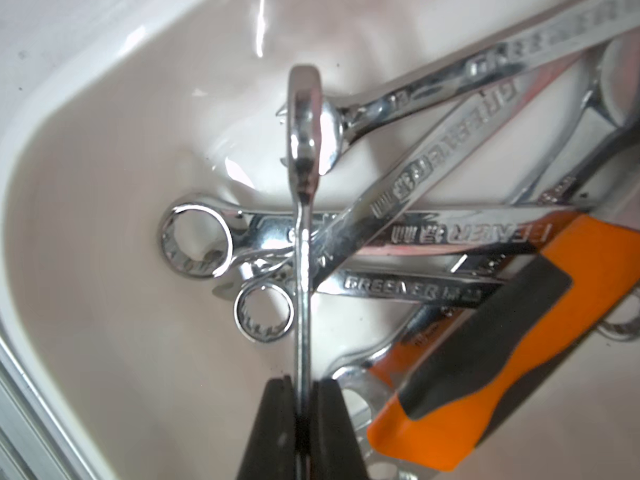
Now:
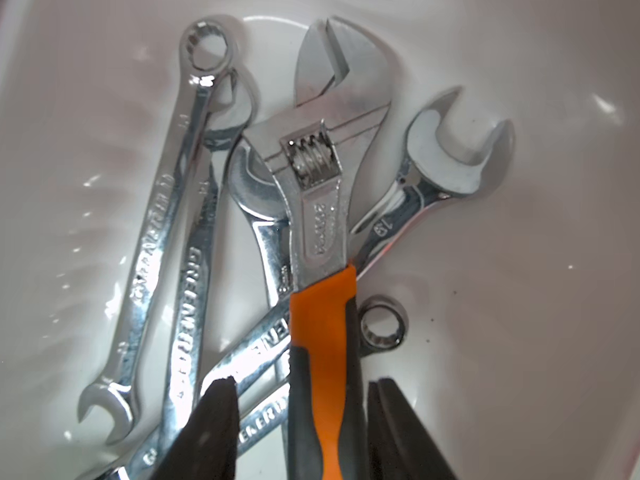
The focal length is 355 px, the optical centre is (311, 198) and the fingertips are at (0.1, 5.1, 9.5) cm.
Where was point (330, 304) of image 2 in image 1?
[625, 261]
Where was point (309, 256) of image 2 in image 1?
out of view
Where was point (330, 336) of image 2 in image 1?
[601, 289]
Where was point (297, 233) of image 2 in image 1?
out of view
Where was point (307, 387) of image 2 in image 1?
[538, 312]
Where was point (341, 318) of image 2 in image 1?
[626, 281]
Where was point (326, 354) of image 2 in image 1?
[583, 300]
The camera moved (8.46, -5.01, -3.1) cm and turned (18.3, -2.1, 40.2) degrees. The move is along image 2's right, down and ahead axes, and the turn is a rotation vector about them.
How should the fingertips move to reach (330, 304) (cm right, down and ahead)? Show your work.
In image 1: (625, 261)
Lens distortion: small
With the camera's turn undone = (625, 261) rotated by (-18.3, 2.1, -40.2) degrees = (653, 138)
Shift in x = 653 - 330 = 323 px
Pixels from centre = 653 - 311 = 342 px
Depth = (focal length * move right - pixels from centre * move ahead) / shift = (355 * 8.46 - 342 * (-3.1)) / 323 = (3003.3 - (-1060.2)) / 323 = 4063.5 / 323 = 12.6 cm
Right of the camera ~ 0.7 cm
Down from the camera ~ 3.5 cm
Offset = (right, down, depth) - fingertips = (0.7, 3.5, 12.6) - (0.1, 5.1, 9.5) = (0.6, -1.6, 3.1) cm
If I closed now, would that point be between the fingertips? no
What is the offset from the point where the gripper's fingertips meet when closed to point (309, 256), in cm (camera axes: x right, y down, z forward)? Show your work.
In image 1: out of view, so can't triangulate
Depth ~ 13.8 cm
Right of the camera ~ 0.0 cm
Down from the camera ~ 2.1 cm
Offset = (right, down, depth) - fingertips = (0.0, 2.1, 13.8) - (0.1, 5.1, 9.5) = (-0.1, -3.0, 4.3) cm
If I closed now, would that point be between the fingertips? no
